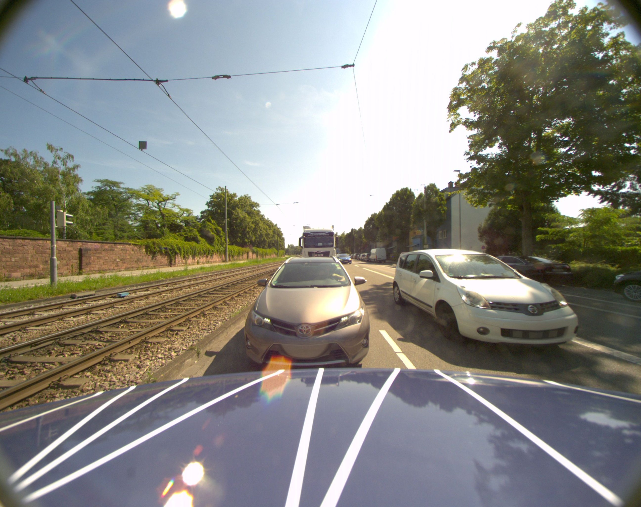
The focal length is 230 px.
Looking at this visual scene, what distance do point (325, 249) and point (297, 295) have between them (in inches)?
509

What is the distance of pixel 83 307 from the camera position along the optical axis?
7.27m

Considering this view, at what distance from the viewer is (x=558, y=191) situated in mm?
13658

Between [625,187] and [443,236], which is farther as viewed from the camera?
[443,236]

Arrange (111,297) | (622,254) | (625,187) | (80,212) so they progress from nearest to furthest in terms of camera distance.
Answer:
(111,297)
(622,254)
(625,187)
(80,212)

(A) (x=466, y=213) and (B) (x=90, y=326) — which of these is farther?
(A) (x=466, y=213)

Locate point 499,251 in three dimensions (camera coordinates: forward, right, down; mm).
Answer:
(20680, 16341, -388)

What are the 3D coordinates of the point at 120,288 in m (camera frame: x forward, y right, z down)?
(9.68, -8.66, 1.38)

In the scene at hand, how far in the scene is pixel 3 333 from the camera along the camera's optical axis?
4.46m

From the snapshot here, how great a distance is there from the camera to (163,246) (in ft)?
65.5

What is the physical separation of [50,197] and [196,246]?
15462 millimetres

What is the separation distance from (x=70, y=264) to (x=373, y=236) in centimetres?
5691

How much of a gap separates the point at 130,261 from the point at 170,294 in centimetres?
1139

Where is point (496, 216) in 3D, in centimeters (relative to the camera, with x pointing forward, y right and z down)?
(2042, 1590, -361)

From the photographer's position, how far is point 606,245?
49.6 ft

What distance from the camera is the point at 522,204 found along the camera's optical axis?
1487 cm

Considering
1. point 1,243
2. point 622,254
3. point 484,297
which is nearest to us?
point 484,297

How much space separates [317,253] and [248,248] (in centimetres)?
3513

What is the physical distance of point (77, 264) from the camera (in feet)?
43.5

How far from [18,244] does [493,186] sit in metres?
24.7

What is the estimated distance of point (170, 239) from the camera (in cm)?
2289

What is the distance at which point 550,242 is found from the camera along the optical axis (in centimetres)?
1794

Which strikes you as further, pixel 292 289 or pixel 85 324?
pixel 85 324
